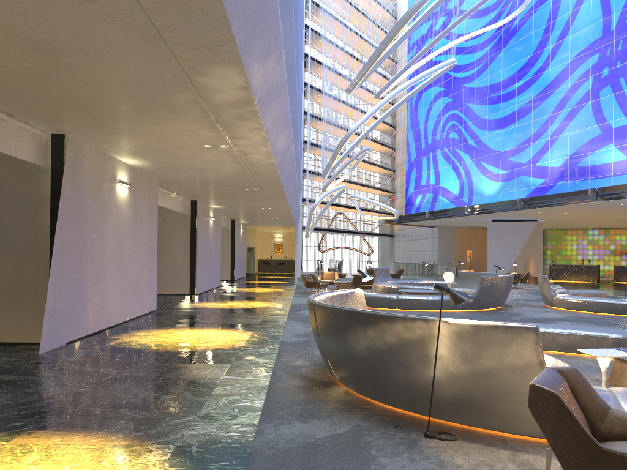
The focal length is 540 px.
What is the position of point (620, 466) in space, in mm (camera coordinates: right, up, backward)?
(1656, -1150, -2926)

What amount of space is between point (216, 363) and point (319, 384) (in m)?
1.80

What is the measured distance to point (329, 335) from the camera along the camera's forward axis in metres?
5.76

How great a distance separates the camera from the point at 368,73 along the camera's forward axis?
24107 millimetres

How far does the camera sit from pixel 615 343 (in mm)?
8013

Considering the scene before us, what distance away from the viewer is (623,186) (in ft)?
76.6

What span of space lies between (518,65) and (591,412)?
32846 millimetres

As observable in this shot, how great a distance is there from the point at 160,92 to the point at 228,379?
3565mm

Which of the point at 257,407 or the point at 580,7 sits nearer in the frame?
the point at 257,407

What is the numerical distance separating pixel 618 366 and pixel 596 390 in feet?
7.94

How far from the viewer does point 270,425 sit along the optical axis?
4.78 metres

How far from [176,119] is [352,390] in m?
4.63

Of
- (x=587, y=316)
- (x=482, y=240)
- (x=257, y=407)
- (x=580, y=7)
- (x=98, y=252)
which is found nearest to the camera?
(x=257, y=407)

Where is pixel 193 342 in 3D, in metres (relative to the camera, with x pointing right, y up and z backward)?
(-2.04, -1.51, -9.24)

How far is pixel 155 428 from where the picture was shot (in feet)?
15.5

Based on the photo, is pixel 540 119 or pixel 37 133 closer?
pixel 37 133

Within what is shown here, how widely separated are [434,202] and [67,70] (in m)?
37.5

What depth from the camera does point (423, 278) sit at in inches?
1473

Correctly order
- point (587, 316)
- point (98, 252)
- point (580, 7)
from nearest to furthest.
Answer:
point (98, 252)
point (587, 316)
point (580, 7)

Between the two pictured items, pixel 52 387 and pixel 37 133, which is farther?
pixel 37 133

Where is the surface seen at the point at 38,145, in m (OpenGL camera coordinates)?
(-4.35, 1.70, -8.58)

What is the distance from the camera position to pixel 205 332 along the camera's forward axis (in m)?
10.4

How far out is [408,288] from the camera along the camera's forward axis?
64.5 ft
